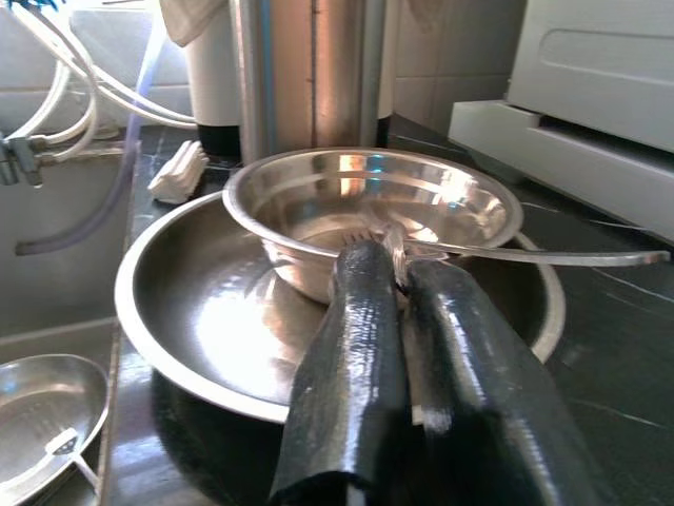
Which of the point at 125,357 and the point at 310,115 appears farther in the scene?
the point at 310,115

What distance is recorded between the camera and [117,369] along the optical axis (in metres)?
0.179

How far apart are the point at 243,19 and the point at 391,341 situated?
28.8 centimetres

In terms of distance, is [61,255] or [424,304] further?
[61,255]

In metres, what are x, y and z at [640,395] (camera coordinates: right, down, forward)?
(0.128, 0.063, 0.178)

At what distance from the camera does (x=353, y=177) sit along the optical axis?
262 mm

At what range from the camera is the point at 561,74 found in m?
0.410

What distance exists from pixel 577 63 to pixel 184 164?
1.206ft

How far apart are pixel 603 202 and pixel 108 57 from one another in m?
0.524

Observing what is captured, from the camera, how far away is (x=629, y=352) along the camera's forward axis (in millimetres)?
199

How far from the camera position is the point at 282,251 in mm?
181

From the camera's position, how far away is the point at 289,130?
31.2cm

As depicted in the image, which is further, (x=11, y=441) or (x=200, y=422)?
(x=11, y=441)

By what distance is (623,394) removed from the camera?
0.178 m

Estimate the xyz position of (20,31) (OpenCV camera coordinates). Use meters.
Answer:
(-0.309, -0.208, 0.404)

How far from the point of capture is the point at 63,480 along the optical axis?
1.214 ft

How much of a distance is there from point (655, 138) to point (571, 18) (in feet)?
0.460

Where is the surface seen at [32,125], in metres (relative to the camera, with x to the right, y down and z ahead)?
(-0.313, -0.123, 0.424)

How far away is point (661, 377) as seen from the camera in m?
0.186

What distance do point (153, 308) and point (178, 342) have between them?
19mm

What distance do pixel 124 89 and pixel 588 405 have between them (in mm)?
450

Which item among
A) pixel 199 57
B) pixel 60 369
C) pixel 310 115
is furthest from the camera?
pixel 60 369

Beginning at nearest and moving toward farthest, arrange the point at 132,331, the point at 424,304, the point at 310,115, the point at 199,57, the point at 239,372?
the point at 424,304, the point at 132,331, the point at 239,372, the point at 310,115, the point at 199,57
